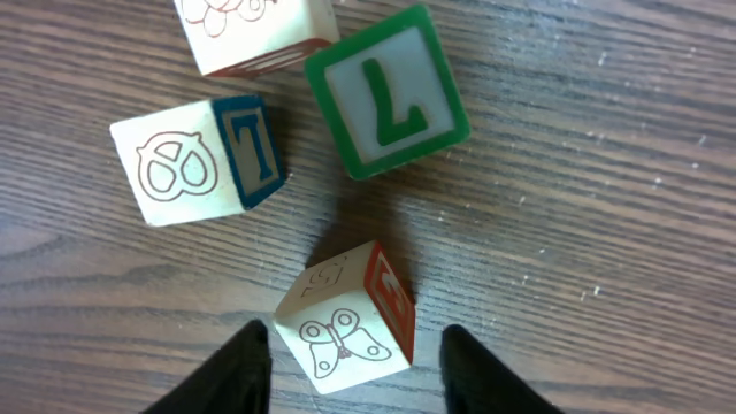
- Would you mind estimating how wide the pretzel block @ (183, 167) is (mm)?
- Roughly 40 millimeters.
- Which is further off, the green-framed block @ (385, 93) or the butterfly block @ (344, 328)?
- The butterfly block.
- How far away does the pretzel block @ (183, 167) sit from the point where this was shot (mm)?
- Roughly 94 millimeters.
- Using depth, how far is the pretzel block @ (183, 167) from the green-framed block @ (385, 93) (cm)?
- Roughly 5.4 centimeters.
